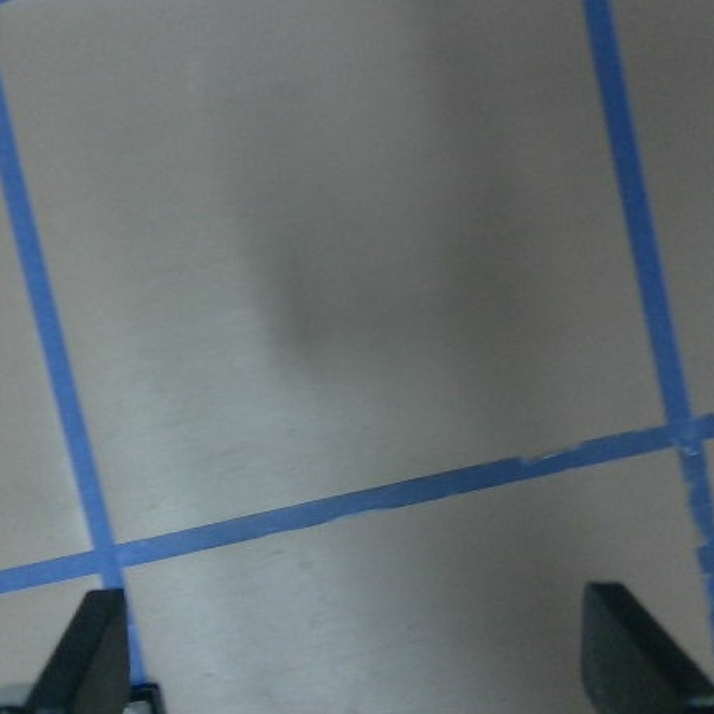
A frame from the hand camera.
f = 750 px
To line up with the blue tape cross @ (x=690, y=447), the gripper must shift right.
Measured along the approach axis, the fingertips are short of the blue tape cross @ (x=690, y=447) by 14 cm.
